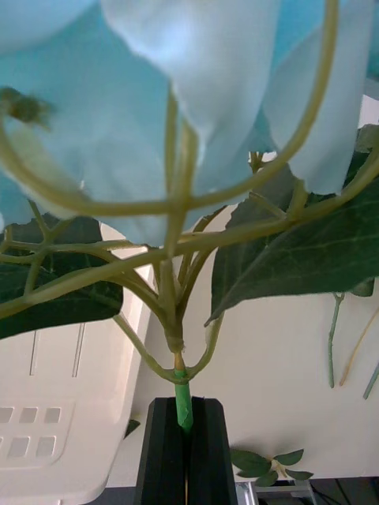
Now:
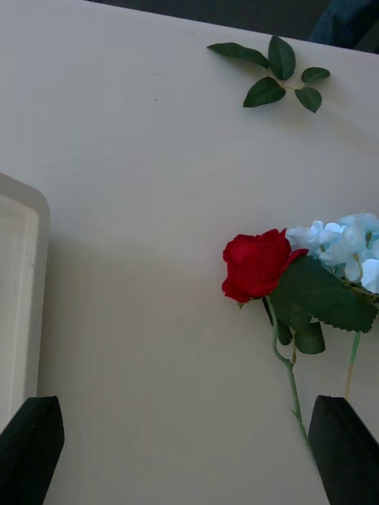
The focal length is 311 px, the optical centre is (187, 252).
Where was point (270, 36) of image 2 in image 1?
out of view
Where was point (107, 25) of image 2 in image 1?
out of view
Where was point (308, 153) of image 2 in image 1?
out of view
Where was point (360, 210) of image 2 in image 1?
out of view
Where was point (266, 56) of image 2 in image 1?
out of view
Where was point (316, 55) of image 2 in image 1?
out of view
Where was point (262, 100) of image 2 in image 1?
out of view
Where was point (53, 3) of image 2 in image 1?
out of view
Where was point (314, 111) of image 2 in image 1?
out of view
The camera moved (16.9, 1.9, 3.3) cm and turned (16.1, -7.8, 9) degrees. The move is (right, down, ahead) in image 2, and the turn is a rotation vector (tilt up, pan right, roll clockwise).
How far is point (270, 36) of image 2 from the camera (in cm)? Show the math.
In image 1: out of view, so can't triangulate
Depth ≈ 38.0 cm
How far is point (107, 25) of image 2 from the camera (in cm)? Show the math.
In image 1: out of view, so can't triangulate
Depth ≈ 35.3 cm
